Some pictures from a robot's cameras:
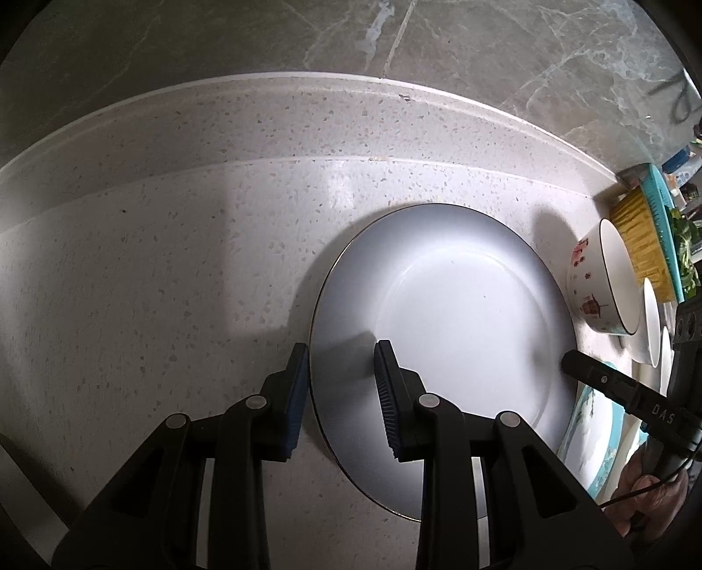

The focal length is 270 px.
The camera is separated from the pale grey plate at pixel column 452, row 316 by 0.174 m.
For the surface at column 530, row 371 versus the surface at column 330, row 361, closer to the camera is the surface at column 330, row 361.
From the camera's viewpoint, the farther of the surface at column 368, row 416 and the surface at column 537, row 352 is the surface at column 537, row 352.
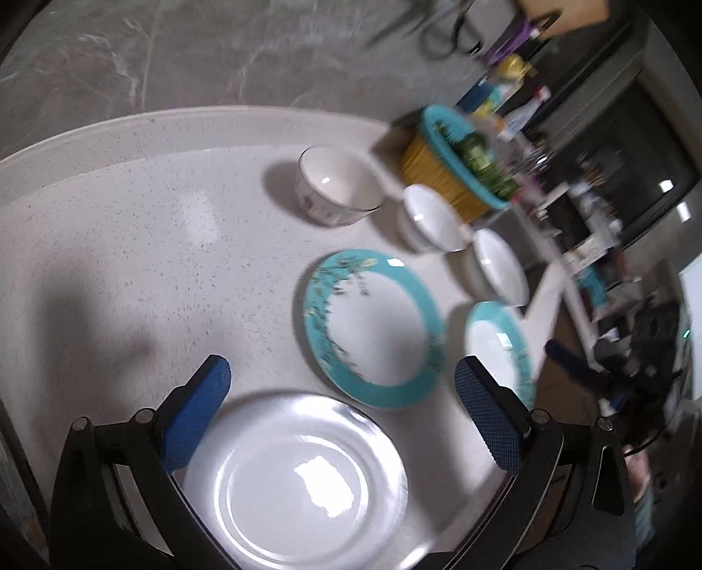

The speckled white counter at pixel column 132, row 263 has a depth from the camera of 0.219 m.
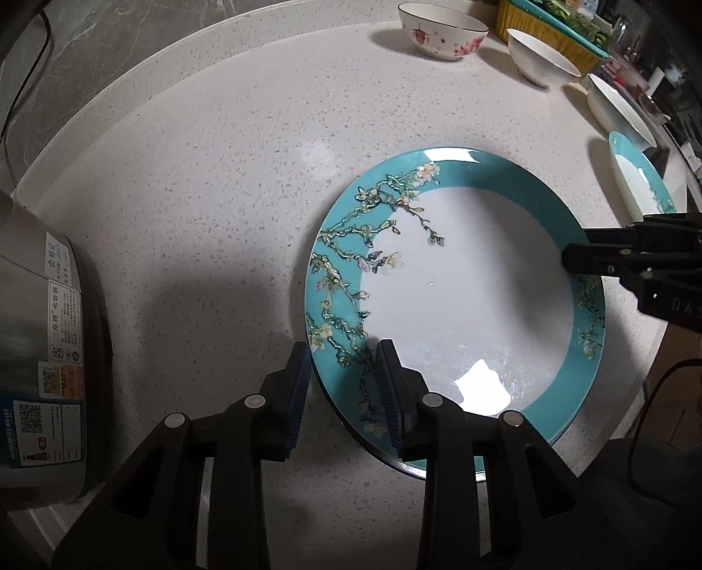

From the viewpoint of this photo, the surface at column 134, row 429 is 0.137 m away.
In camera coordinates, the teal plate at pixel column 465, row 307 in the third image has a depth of 0.145 m.
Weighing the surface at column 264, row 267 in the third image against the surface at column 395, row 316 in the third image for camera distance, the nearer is the surface at column 395, row 316 in the third image.
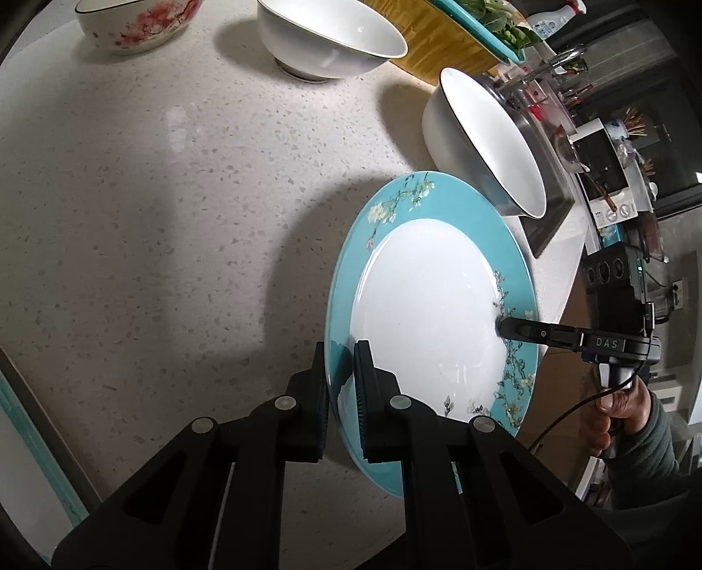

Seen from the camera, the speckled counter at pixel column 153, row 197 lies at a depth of 0.110 m.
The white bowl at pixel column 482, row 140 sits 0.244 m from the camera.
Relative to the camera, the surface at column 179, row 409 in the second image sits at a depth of 0.067 m.
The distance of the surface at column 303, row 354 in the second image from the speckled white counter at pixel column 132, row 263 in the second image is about 0.205 m.
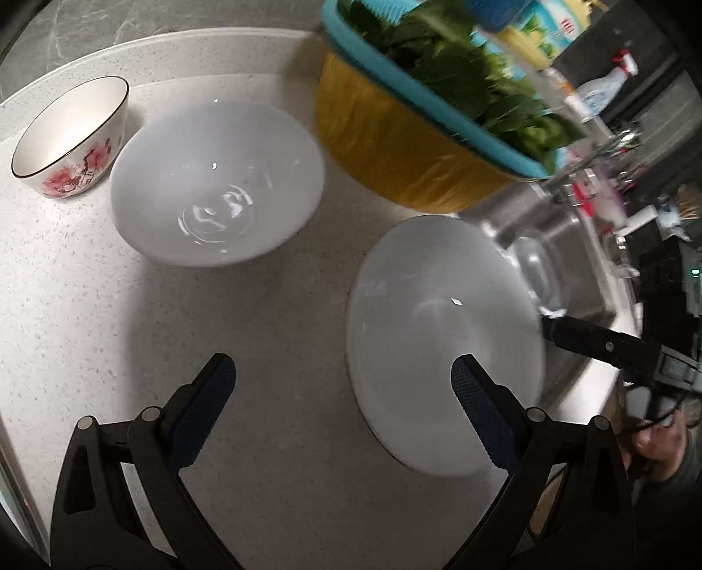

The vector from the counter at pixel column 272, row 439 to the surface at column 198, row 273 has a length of 0.104 m.
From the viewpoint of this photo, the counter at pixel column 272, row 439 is 0.126 m away.
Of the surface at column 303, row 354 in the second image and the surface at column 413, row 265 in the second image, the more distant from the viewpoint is the surface at column 413, row 265 in the second image.
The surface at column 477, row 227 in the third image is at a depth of 0.156 m.
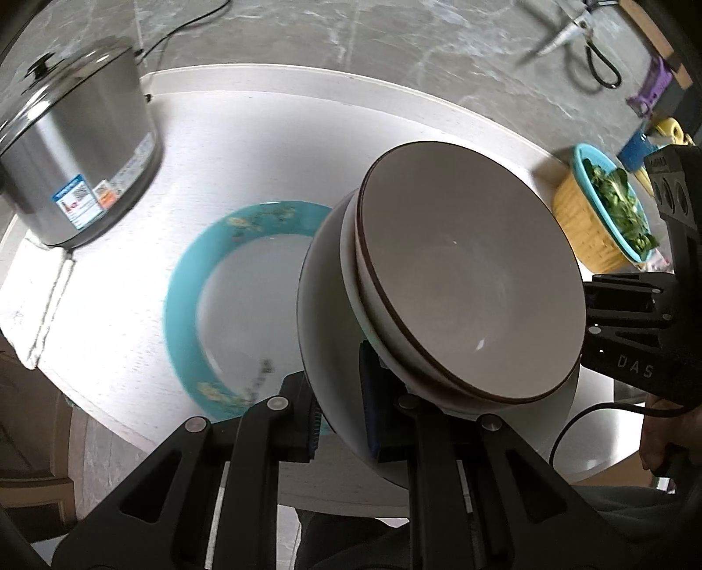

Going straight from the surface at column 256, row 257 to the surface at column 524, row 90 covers 0.501 m.
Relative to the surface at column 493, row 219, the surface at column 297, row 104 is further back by 0.256 m.
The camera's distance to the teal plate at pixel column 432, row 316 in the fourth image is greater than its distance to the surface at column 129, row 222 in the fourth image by 0.051 m.
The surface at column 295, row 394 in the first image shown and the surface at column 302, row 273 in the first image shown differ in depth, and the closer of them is the surface at column 295, row 394 in the first image shown.
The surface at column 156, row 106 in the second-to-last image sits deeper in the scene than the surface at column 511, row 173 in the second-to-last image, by 0.032 m.
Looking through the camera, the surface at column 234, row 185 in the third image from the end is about 0.131 m away.
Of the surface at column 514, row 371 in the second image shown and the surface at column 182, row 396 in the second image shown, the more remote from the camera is the surface at column 514, row 371 in the second image shown.
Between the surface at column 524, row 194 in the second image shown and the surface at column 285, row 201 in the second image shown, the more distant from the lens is the surface at column 524, row 194 in the second image shown.
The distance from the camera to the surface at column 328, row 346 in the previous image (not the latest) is 0.157 m.
